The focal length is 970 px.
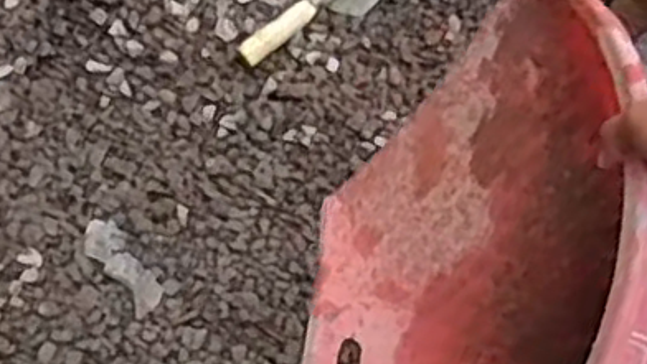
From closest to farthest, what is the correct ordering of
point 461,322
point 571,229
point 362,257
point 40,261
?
point 571,229
point 461,322
point 362,257
point 40,261

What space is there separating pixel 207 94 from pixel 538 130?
690 millimetres

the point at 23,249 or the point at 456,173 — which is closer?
the point at 456,173

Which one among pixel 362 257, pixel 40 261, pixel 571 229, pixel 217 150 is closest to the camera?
pixel 571 229

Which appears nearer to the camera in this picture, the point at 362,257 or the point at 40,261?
the point at 362,257

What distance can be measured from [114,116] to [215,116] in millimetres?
146

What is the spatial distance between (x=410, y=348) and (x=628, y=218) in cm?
37.9

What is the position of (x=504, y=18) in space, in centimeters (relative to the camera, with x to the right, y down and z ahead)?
(15.5, -14.0, 83.5)

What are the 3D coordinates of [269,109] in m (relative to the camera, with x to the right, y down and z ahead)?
(-0.078, -0.105, 1.390)

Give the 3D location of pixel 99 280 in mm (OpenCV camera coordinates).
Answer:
(-293, 130, 1255)

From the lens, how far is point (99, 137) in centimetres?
138.6

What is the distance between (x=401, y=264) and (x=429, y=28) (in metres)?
0.617

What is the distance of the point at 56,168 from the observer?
1346mm

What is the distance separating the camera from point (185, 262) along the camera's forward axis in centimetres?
129.2

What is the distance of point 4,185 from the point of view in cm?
130.8

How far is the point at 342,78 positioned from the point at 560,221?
2.206 feet

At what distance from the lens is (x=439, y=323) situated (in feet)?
3.005

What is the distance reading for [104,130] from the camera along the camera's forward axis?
54.72 inches

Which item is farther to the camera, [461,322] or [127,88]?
[127,88]

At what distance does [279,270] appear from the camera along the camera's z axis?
4.364ft

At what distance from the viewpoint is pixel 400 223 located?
3.172ft

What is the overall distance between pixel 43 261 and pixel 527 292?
2.236 feet

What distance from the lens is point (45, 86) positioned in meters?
1.388
